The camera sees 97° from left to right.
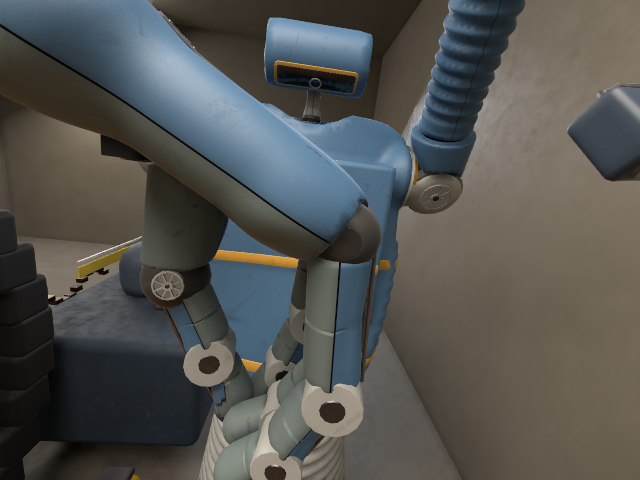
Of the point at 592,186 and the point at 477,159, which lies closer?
the point at 592,186

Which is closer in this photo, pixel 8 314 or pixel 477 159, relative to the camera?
pixel 8 314

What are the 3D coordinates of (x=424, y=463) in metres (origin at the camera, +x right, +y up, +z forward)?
(0.493, -1.054, 1.333)

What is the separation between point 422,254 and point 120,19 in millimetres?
1975

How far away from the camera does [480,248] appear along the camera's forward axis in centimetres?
131.5

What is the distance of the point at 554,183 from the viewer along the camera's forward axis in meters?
0.965

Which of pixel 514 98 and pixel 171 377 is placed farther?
pixel 514 98

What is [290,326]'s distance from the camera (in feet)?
0.598

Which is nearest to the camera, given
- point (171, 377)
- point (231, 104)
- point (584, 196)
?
point (231, 104)

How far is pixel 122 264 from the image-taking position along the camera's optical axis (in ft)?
4.096

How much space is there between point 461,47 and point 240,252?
507mm

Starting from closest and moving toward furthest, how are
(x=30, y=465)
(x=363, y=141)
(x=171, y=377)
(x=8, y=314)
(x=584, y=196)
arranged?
(x=363, y=141) → (x=8, y=314) → (x=584, y=196) → (x=171, y=377) → (x=30, y=465)

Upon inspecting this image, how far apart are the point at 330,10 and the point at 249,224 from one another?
3.404 m

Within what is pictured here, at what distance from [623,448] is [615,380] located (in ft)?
0.513

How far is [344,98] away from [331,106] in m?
0.194

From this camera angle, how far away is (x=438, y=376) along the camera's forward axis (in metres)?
1.557

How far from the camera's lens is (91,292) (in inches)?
50.52

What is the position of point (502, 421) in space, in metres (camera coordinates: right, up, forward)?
(0.700, -0.696, 1.084)

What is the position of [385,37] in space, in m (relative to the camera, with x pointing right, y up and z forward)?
(0.713, 2.204, 3.076)

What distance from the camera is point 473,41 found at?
413 mm

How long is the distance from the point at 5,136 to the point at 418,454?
5.405 metres

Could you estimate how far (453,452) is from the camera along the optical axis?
136.0 cm

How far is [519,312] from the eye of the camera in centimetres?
105.6
